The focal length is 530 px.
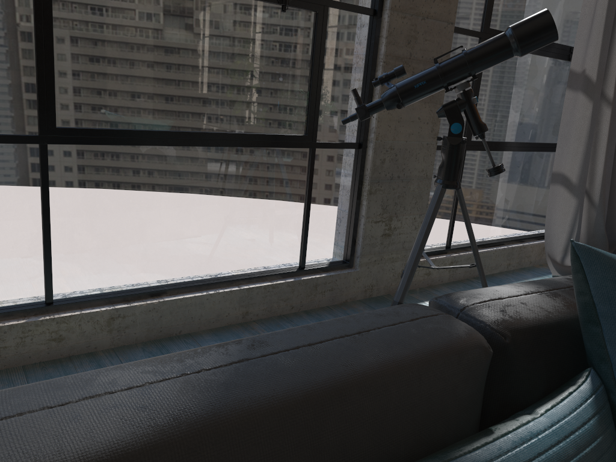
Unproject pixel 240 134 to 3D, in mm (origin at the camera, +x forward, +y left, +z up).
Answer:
(2269, 288, 411)

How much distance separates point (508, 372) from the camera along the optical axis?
3.16 ft

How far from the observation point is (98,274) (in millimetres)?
2085

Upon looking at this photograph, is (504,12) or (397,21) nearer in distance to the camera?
(397,21)

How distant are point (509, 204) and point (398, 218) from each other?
1.09 meters

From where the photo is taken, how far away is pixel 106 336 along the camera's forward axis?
2.09 meters

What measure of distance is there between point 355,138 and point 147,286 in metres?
1.21

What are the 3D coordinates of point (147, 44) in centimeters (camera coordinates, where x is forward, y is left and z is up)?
(197, 59, 69)

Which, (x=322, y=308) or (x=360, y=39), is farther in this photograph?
(x=322, y=308)

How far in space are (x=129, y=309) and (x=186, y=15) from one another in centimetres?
116

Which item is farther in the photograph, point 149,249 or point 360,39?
point 360,39

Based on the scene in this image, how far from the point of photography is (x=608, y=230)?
3.70m

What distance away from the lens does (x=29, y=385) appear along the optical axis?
644mm

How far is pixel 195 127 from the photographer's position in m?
2.15

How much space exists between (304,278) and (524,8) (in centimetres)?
206

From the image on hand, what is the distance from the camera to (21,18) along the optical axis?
1.73 m

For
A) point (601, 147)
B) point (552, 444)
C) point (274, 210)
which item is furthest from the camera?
point (601, 147)

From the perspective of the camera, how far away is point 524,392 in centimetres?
98

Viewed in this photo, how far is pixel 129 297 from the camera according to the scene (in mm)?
2155

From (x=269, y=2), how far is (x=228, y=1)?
7.2 inches

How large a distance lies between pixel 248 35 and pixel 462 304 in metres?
1.58

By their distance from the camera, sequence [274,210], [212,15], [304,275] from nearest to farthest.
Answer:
1. [212,15]
2. [274,210]
3. [304,275]

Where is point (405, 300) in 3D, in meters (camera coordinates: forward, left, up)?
(2.90, -0.53, -0.38)
